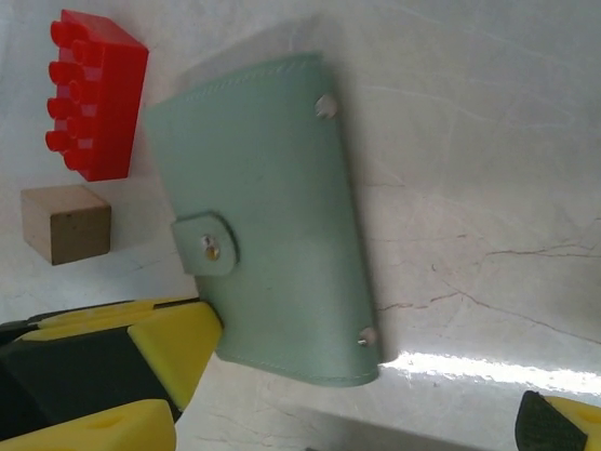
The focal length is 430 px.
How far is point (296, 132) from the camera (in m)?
0.126
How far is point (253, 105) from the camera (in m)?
0.128
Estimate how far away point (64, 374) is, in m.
0.129
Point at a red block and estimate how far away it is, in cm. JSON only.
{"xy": [97, 74], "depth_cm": 16.9}
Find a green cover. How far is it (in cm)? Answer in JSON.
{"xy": [245, 153], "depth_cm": 13.5}
